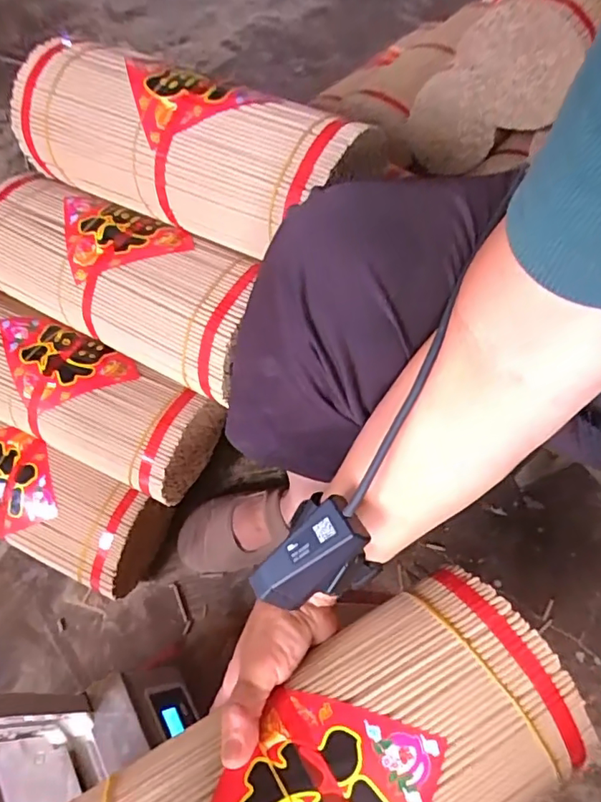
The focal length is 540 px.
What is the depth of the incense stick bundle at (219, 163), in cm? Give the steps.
Endpoints: (23, 62), (375, 173)
Real size ≈ 32.3 cm
Size in pixels = √((375 − 23)² + (173 − 62)²) = 369 px
Depth = focal length × real size ÷ size in pixels = 540 × 32.3 ÷ 369 = 47.3 cm
